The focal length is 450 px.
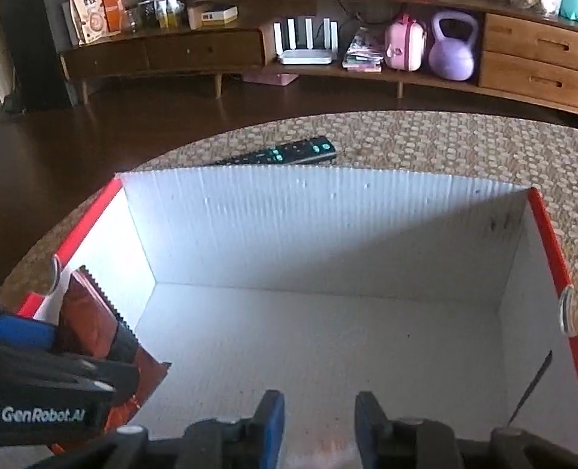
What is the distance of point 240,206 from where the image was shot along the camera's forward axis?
0.305 metres

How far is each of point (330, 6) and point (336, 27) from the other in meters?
0.094

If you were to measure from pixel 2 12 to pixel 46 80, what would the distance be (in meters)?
0.573

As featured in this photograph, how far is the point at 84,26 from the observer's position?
1.969 meters

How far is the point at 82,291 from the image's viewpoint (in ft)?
0.697

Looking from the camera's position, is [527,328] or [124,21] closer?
[527,328]

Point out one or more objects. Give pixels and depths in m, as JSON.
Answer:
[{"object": "small orange packet", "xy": [148, 375], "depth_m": 0.210}]

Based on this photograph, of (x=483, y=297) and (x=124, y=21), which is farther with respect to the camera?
(x=124, y=21)

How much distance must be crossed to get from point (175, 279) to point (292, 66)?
1.641 m

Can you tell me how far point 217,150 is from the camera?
1.798ft

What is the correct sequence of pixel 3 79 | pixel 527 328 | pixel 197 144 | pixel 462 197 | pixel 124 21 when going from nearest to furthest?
pixel 527 328 → pixel 462 197 → pixel 197 144 → pixel 124 21 → pixel 3 79

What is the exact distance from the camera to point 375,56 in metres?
1.641

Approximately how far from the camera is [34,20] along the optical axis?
1976mm

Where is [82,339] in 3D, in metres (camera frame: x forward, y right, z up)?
(0.199, -0.102, -0.048)

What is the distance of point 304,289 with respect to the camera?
1.118ft

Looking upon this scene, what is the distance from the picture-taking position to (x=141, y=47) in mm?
1930

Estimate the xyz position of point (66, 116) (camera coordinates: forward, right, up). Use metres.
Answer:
(2.220, -1.228, 0.685)

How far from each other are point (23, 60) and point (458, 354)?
9.182ft
